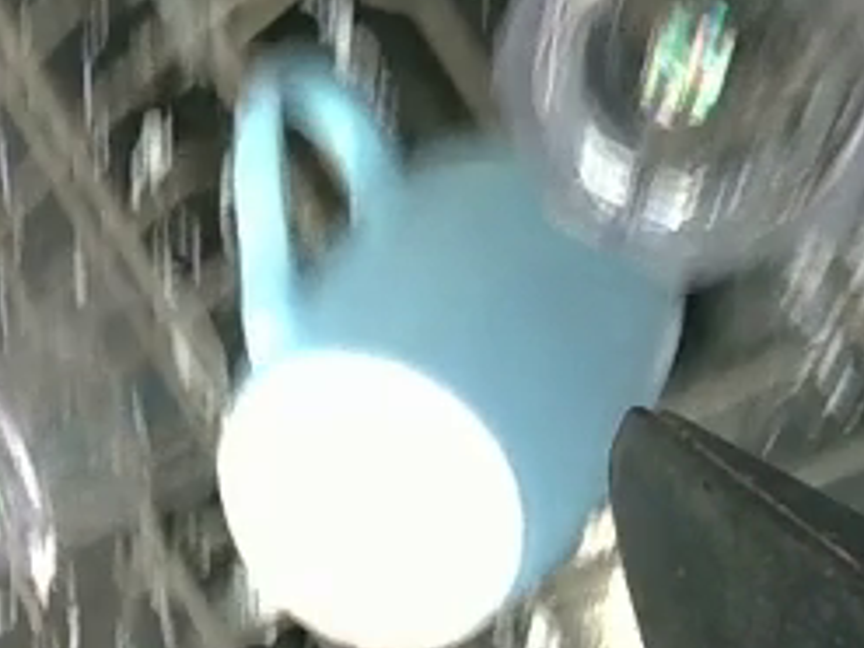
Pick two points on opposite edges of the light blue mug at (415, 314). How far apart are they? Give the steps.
Real size: about 10.5 cm
Edges: (278, 606), (497, 140)
Size in the image = sqrt((497 - 278)^2 + (606 - 140)^2) = 515 px
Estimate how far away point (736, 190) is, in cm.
21.5
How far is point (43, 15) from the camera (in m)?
0.443
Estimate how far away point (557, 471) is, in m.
0.239
